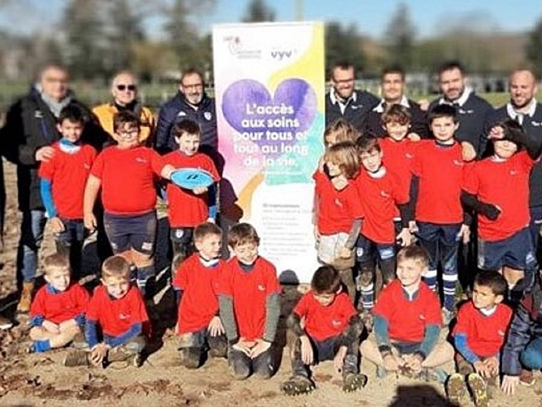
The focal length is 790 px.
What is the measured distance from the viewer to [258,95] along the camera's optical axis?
7.65 m

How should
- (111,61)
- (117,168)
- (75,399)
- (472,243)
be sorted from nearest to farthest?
(75,399)
(117,168)
(472,243)
(111,61)

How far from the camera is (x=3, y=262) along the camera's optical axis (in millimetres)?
9490

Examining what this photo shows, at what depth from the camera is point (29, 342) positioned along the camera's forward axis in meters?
6.60

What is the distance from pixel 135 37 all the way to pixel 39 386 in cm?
632

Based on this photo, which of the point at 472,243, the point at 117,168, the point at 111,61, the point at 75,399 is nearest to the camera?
the point at 75,399

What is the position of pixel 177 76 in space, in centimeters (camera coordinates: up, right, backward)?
(150, -110, -933)

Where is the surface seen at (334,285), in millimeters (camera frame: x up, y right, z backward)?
(-593, 459, -5661)

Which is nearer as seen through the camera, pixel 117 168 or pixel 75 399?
pixel 75 399

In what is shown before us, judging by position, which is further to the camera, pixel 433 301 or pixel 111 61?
pixel 111 61

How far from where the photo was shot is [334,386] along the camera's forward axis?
18.5 feet

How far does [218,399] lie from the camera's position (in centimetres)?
549

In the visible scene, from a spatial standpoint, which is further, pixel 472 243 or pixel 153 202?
pixel 472 243

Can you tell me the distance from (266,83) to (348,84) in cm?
84

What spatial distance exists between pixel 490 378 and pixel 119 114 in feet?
12.2

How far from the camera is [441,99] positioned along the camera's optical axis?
7.15 metres

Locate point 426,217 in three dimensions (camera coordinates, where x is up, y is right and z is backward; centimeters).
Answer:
(-12, 128, -644)

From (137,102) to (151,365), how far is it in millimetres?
2827

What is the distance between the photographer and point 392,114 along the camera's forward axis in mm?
6493

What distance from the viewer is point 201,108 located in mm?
7559

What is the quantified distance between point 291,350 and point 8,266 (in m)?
4.79

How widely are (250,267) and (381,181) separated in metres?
1.30

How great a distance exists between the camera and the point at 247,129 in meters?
7.71
